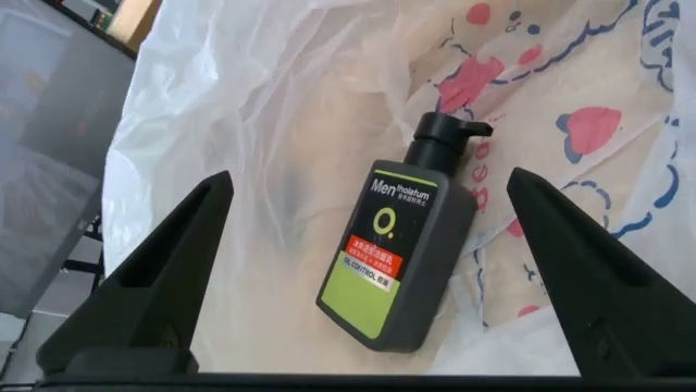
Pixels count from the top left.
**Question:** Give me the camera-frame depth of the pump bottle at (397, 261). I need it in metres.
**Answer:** I'd say 0.193 metres.

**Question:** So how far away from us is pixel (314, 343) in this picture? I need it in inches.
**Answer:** The depth is 10.4 inches.

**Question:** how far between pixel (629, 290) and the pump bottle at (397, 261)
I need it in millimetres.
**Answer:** approx 124 millimetres

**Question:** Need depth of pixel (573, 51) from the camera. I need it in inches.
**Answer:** Roughly 7.7 inches.

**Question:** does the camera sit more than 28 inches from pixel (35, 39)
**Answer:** no

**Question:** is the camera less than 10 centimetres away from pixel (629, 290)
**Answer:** yes

